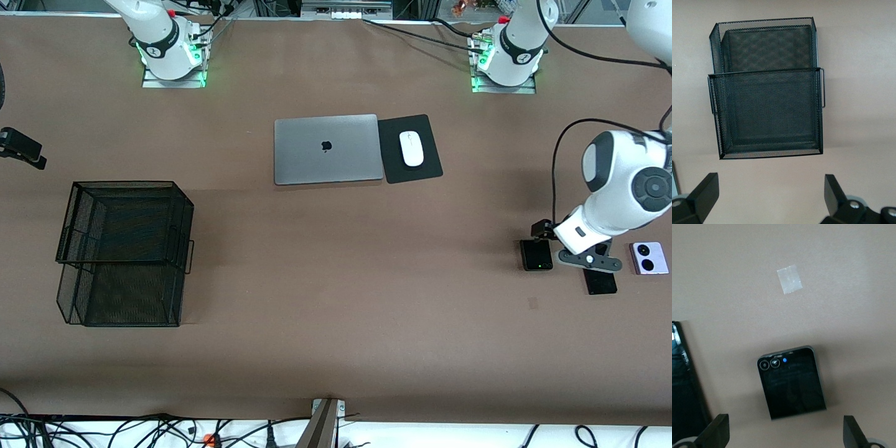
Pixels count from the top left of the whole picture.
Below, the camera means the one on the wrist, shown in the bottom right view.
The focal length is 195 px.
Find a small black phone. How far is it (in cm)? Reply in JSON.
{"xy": [792, 384], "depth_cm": 23.5}
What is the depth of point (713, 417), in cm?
26.1
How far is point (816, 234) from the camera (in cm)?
22.3
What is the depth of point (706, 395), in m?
0.257
